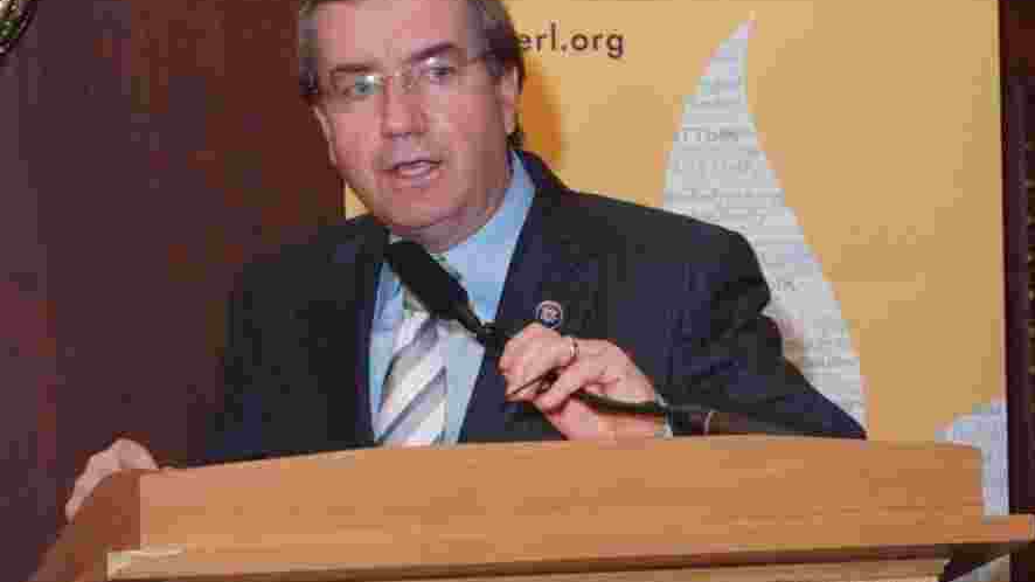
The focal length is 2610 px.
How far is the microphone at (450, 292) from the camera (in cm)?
249.2
